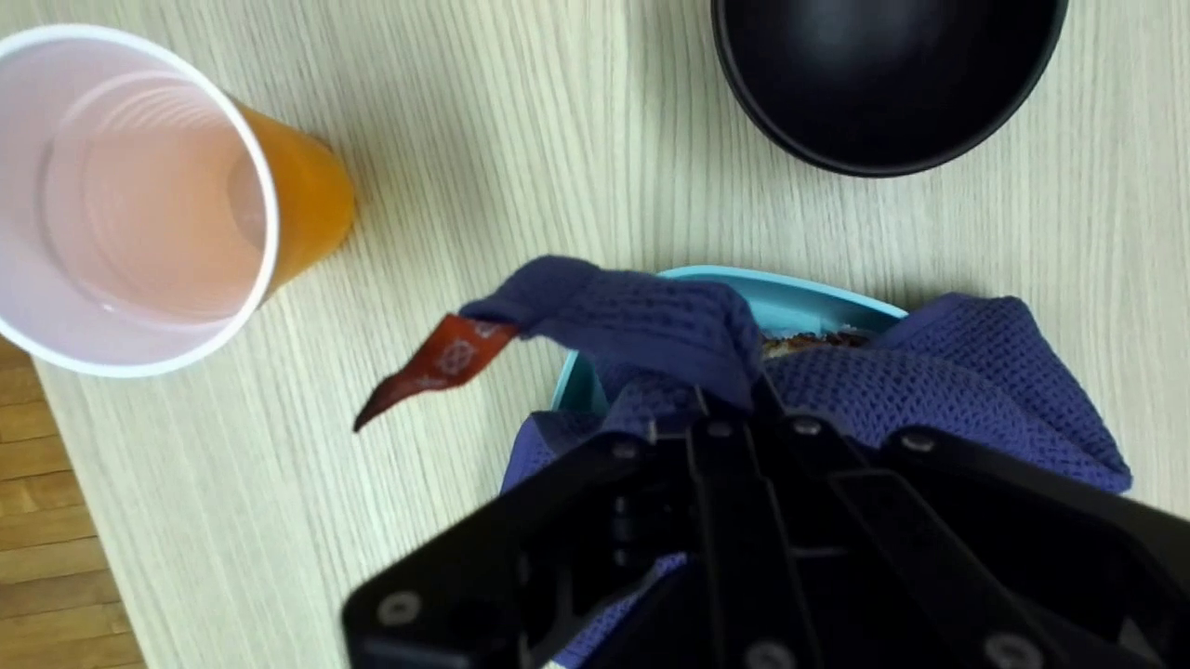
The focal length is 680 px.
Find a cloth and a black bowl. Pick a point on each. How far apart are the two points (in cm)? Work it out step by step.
Cloth: at (654, 337), depth ~ 15.3 cm
Black bowl: at (878, 82), depth ~ 28.7 cm
Offset across the image ~ 14.9 cm
Depth offset = 28.7 - 15.3 = 13.4 cm
Distance = sqrt(offset across the image**2 + depth offset**2) = sqrt(14.9**2 + 13.4**2) = 20.0 cm
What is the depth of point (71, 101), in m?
0.20
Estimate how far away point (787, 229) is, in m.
0.31
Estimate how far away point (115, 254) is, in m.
0.23
